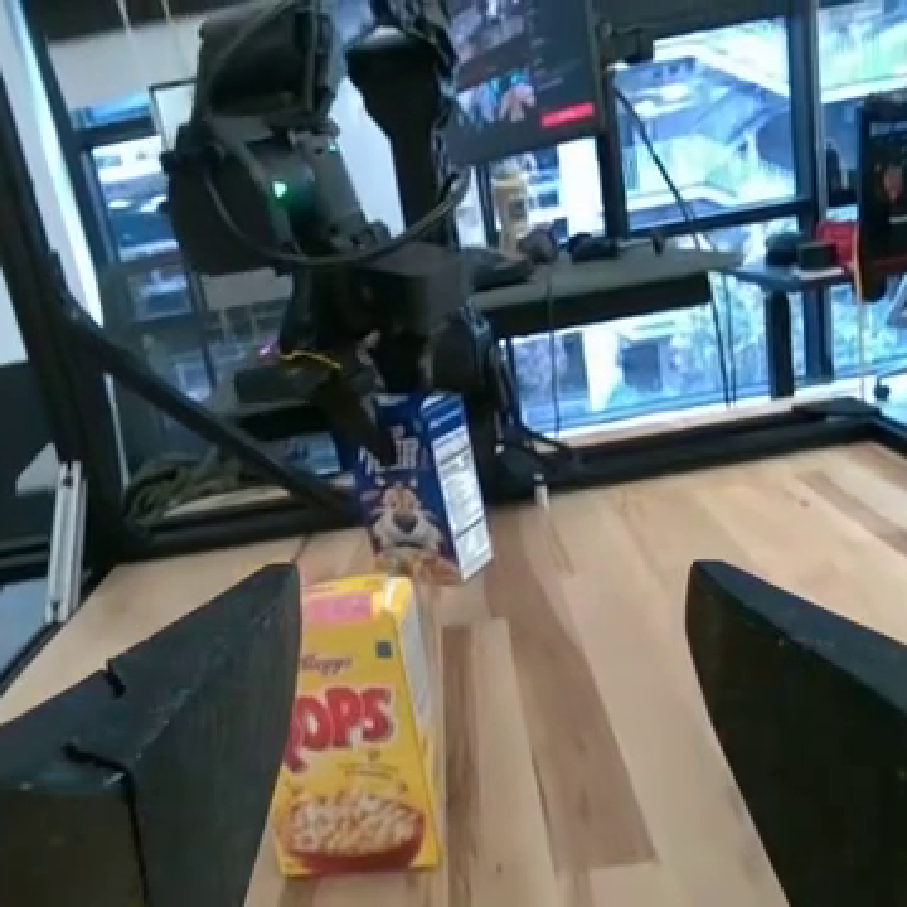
Q: the blue cereal box at (419,492) how wide
(in centimeters)
A: 8.3
Q: Find the real distance, not the image one, between the blue cereal box at (419,492) and the yellow box at (356,784). (in centimeters)
A: 21.9
Q: I'd like the distance from the camera to the yellow box at (356,784). (in centimeters)
A: 34.6
